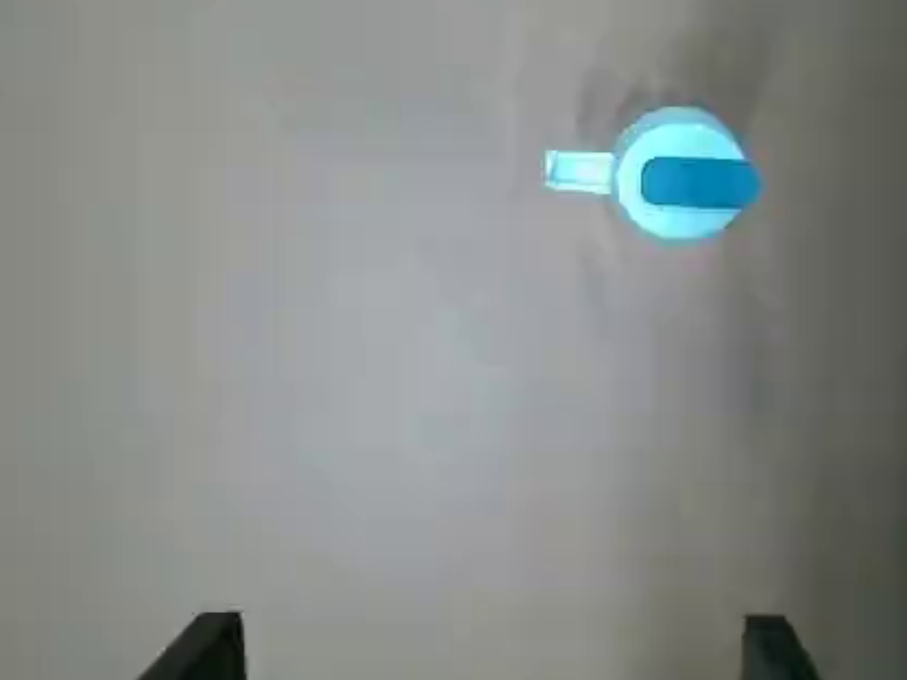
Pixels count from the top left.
whats the distance to the light blue cap at (679, 173) from the gripper fingers
I need it in centimeters. Roughly is fine. Just the number.
Answer:
27
